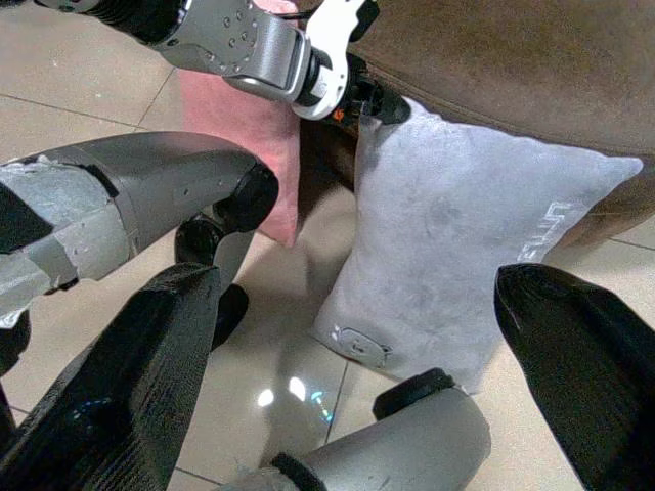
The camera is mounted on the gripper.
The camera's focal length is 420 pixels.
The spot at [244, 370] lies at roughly 66.9 cm from the camera.
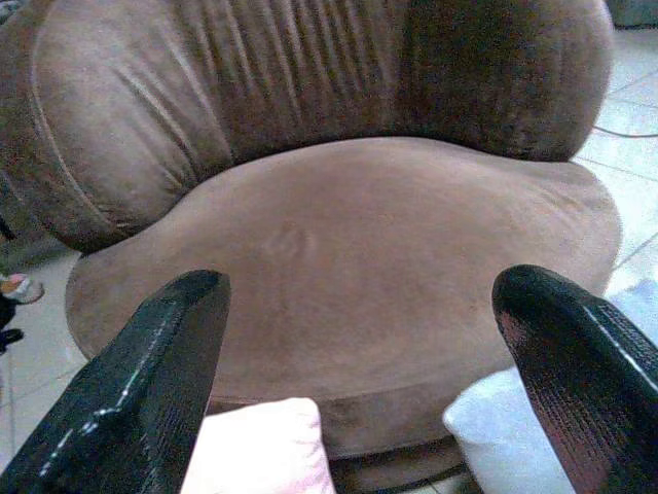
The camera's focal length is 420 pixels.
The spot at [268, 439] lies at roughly 35.2 cm from the camera.
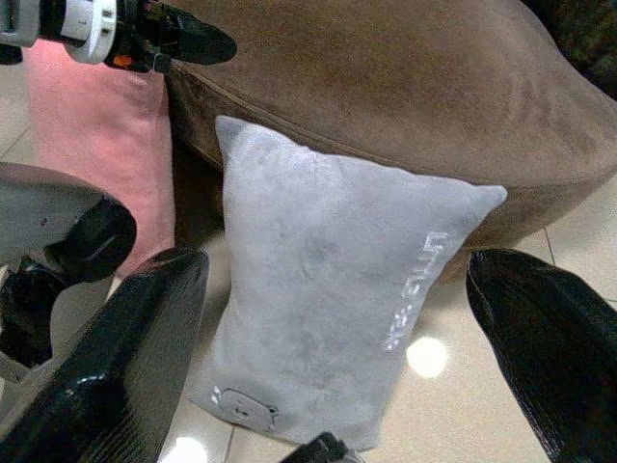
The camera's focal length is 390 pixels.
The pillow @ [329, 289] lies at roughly 37.3 cm from the camera.
